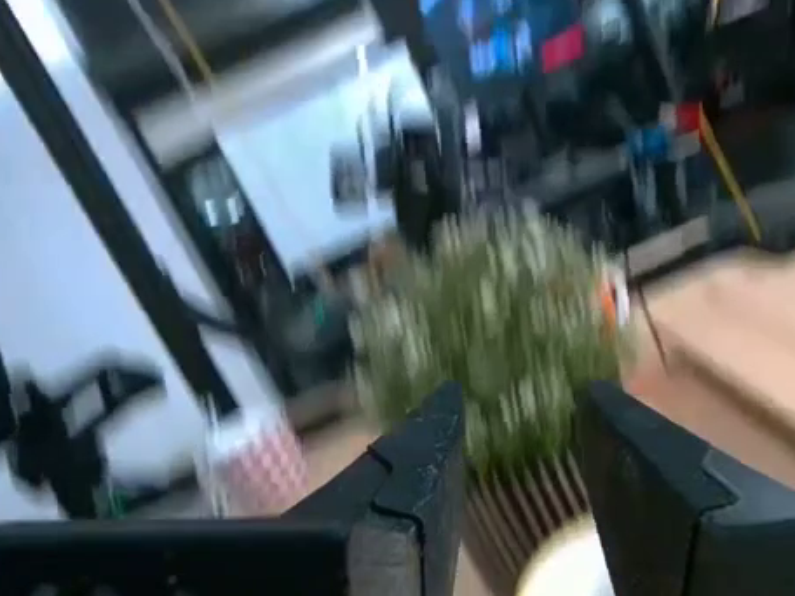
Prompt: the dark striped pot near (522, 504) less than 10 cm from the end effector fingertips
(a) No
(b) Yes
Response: a

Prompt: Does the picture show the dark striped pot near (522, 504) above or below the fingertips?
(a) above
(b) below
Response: b

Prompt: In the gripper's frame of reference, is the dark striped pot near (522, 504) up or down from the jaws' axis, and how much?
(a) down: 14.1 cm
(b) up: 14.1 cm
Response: a

